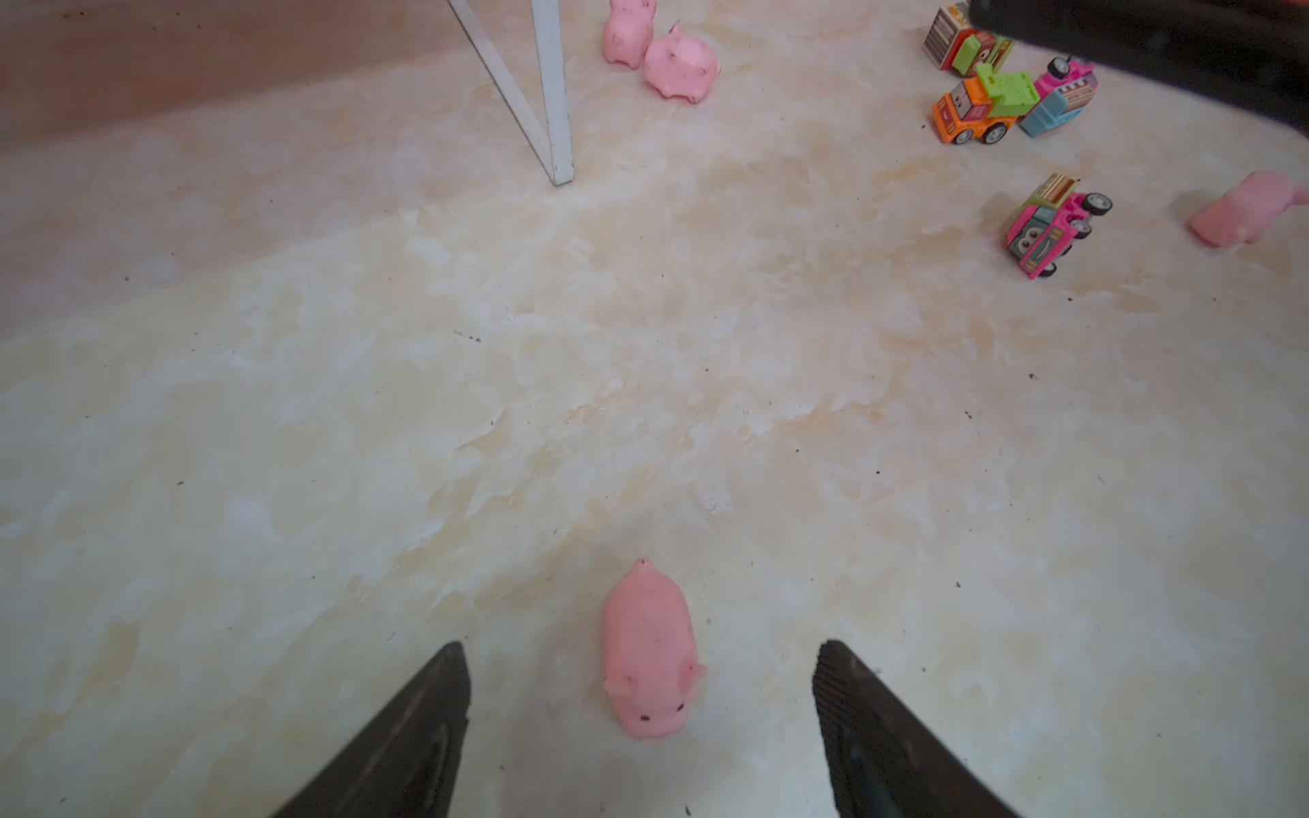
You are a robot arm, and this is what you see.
Input: To widen the gap between the pink pig and the pink truck by nudging only the pink truck, which side of the pink truck do you touch, left or right, in the camera's view?
[A] right [B] left
Output: B
Input: If someone at the camera is told to take the leftmost of the two, which do they pick, the pink truck or the pink pig?
[A] the pink truck [B] the pink pig
Output: B
Input: Rotating the picture 90 degrees counterclockwise, which would sit farther right, the pink pig or the pink truck?
[A] the pink truck [B] the pink pig
Output: B
Input: If you set aside whichever of the pink truck and the pink pig is farther from the camera, is the pink truck what remains?
[A] no [B] yes
Output: A
